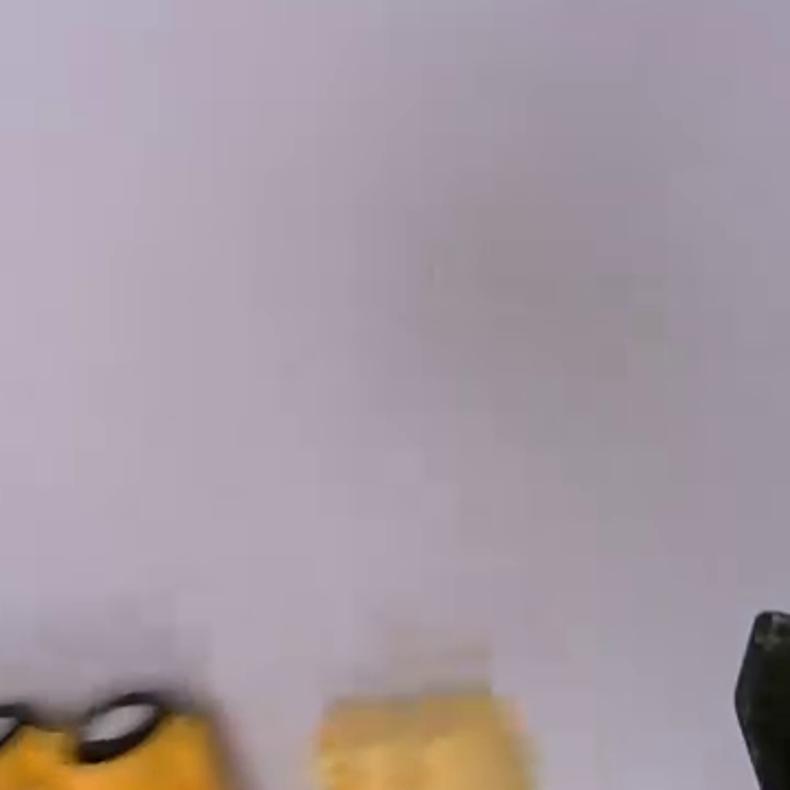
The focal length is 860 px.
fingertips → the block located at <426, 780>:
13cm.
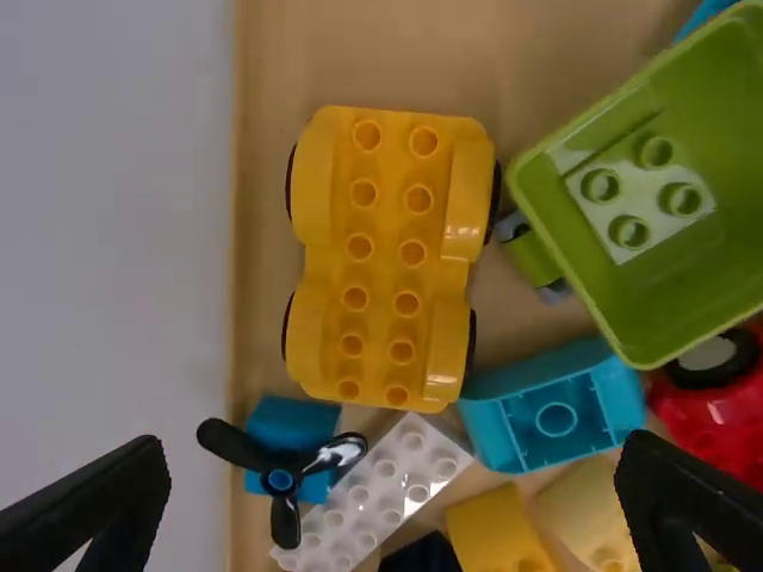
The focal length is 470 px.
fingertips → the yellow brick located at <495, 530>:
11cm.
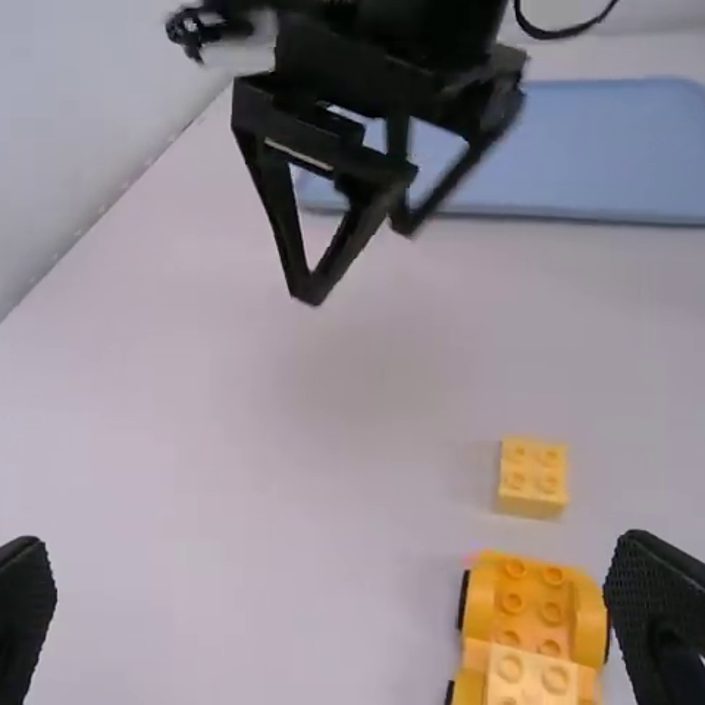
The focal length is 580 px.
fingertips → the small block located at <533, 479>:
23cm.
